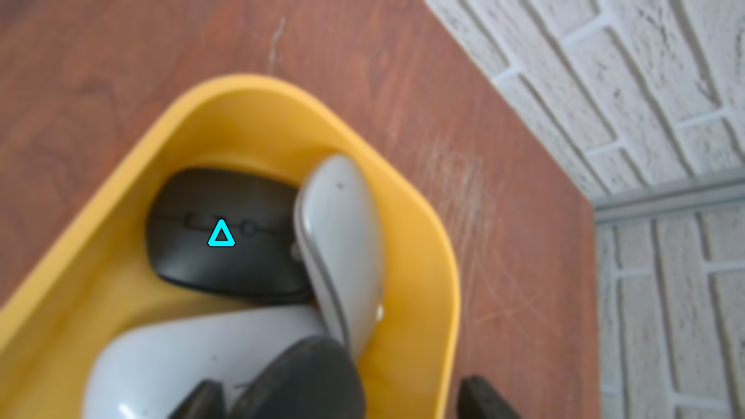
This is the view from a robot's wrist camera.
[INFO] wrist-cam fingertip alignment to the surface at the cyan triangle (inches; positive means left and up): +2.2, +0.3
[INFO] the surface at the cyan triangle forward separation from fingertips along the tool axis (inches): 2.8
